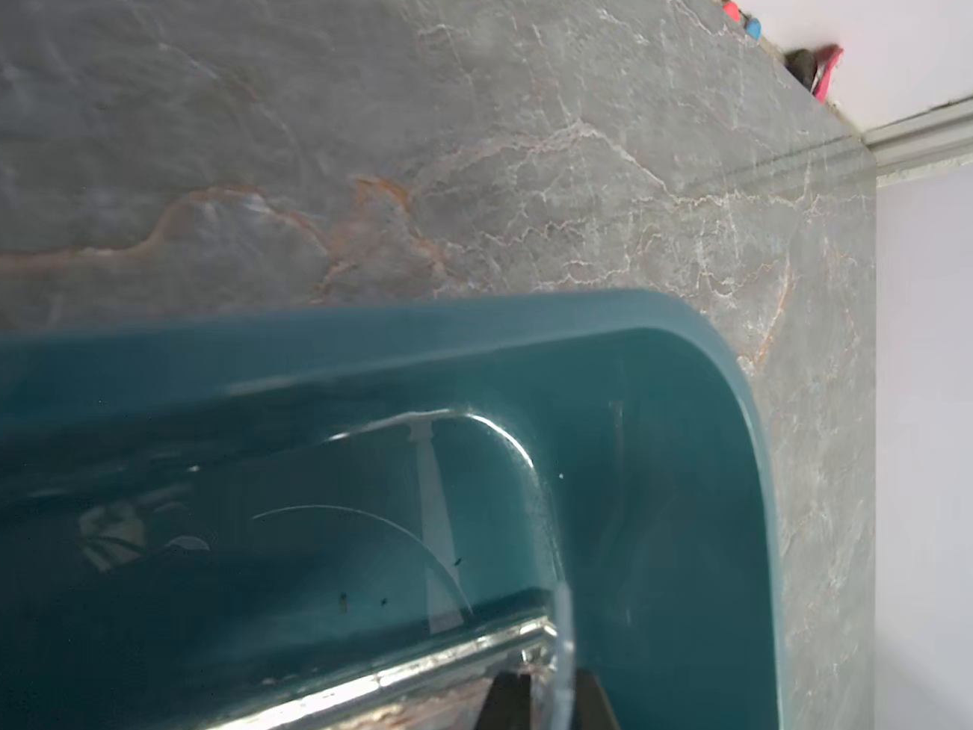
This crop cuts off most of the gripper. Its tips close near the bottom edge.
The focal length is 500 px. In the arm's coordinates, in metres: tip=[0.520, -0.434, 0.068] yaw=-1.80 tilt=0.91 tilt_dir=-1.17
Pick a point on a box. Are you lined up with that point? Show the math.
Box: pixel (704, 336)
Going straight down, the gripper lands at: (429, 642)
Gap right in the picture ≈ 0.013 m
Gap up in the picture ≈ 0.063 m
Picture right, in the arm's axes = (cos(yaw), sin(yaw)) = (cos(-1.80), sin(-1.80)) = (-0.227, -0.974)
Picture up, in the arm's axes = (-sin(yaw), cos(yaw)) = (0.974, -0.227)
Move = gap right * picture right + gap up * picture up = 0.013 * (-0.227, -0.974) + 0.063 * (0.974, -0.227) = (0.058, -0.027) m
New position = tip + move = (0.520, -0.434) + (0.058, -0.027) = (0.578, -0.461) m
Length of the move = sqrt(0.058^2 + (-0.027)^2) = 0.064 m
Lined up (within 0.02 m)? 0.064 >= 0.02, so no
